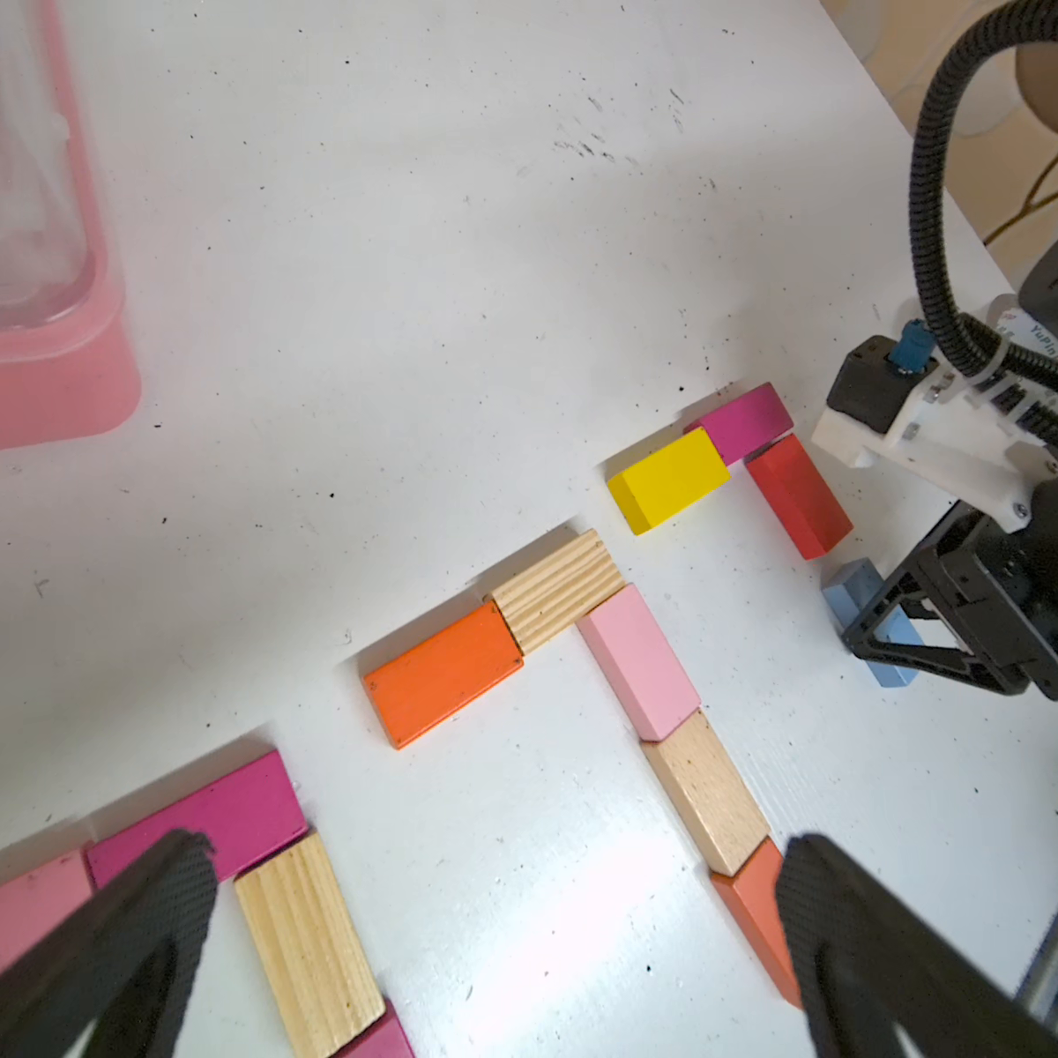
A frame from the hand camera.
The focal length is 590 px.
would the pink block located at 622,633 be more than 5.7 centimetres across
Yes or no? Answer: No
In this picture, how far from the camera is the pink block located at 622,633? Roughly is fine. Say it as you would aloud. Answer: Twenty-six centimetres
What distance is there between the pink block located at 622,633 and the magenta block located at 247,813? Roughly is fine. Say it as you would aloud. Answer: Sixteen centimetres
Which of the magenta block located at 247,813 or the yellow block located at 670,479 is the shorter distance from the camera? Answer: The magenta block
